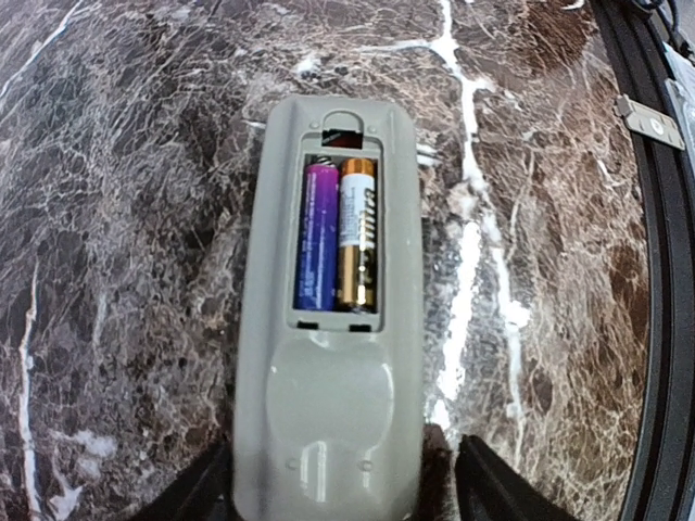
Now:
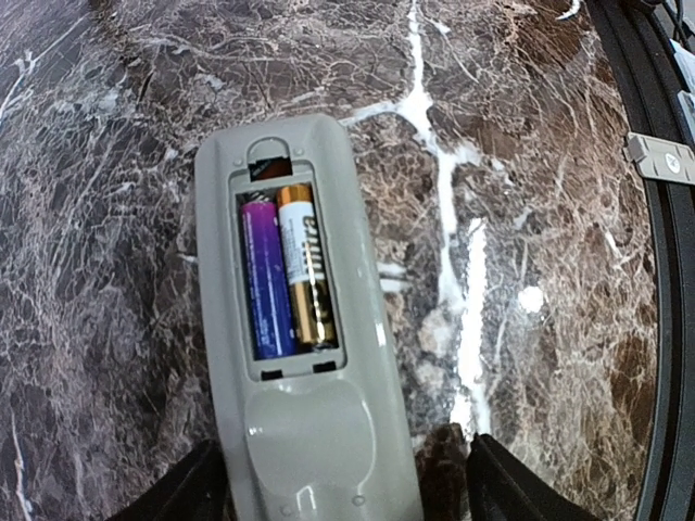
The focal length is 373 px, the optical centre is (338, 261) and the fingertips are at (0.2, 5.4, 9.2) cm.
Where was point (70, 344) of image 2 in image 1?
[120, 190]
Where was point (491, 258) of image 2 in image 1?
[505, 156]
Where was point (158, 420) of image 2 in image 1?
[201, 255]
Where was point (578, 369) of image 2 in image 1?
[581, 257]
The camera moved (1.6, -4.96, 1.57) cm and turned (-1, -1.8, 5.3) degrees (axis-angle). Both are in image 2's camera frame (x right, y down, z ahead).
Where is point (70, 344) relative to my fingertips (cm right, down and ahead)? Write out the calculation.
Same point in image 1: (120, 190)
Lens distortion: too large to triangulate
Depth ≈ 10.5 cm
Right of the camera ≈ -9.4 cm
Down from the camera ≈ 2.9 cm
Offset = (right, down, depth) - fingertips = (-9.4, 2.9, 10.5) - (0.2, 5.4, 9.2) = (-9.6, -2.5, 1.3) cm
Would closing now pinch that exact spot? no
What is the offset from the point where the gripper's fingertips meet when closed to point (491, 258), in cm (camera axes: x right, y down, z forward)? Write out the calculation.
Same point in image 1: (505, 156)
Lens distortion: too large to triangulate
Depth ≈ 11.6 cm
Right of the camera ≈ 5.0 cm
Down from the camera ≈ -0.1 cm
Offset = (right, down, depth) - fingertips = (5.0, -0.1, 11.6) - (0.2, 5.4, 9.2) = (4.8, -5.5, 2.4) cm
Would closing now pinch that exact spot? no
